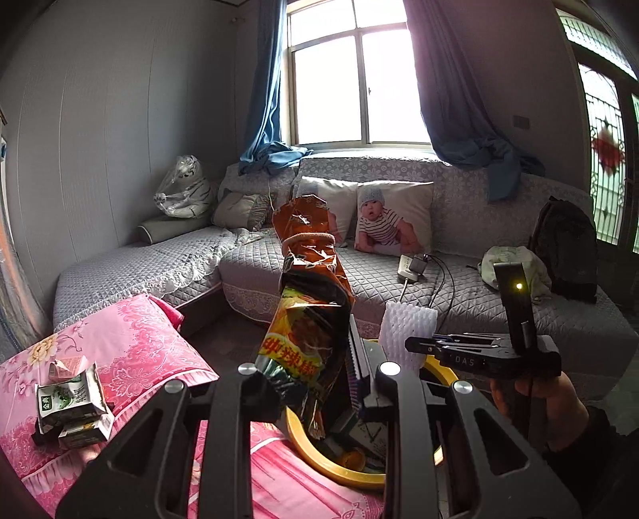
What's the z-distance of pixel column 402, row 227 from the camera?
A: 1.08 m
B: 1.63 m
A

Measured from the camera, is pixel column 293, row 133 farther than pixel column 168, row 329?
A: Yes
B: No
A

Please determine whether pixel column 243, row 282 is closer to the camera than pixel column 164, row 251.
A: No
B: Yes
B

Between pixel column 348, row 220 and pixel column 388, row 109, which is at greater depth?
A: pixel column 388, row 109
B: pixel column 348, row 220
A

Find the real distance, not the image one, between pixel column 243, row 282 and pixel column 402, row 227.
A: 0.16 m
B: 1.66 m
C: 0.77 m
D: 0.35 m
C

